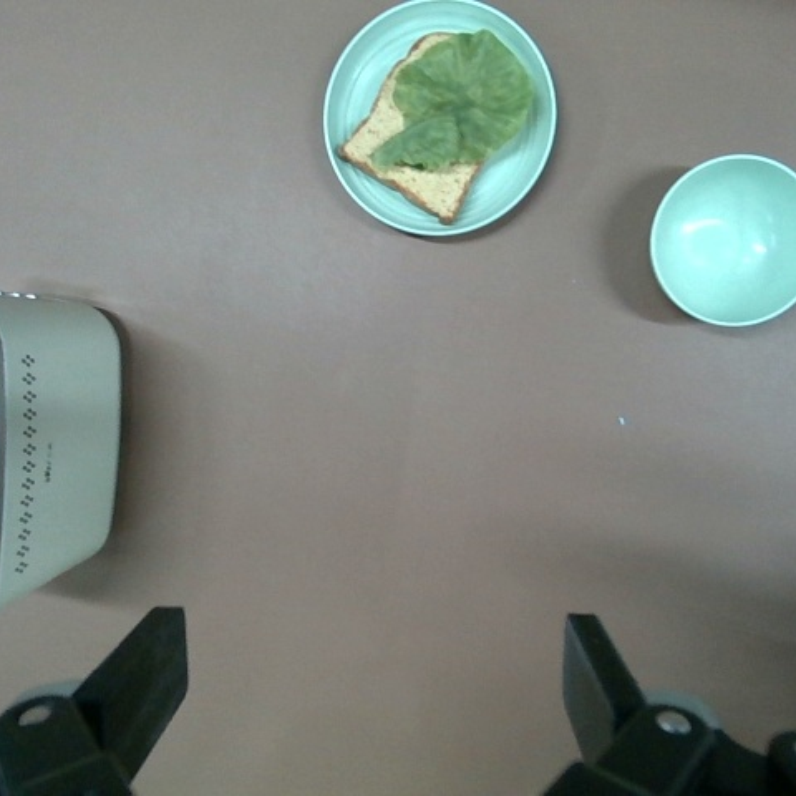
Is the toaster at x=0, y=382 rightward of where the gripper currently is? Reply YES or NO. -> NO
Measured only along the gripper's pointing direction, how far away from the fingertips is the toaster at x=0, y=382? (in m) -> 0.297
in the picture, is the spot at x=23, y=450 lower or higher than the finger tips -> higher
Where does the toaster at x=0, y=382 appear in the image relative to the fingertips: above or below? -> above
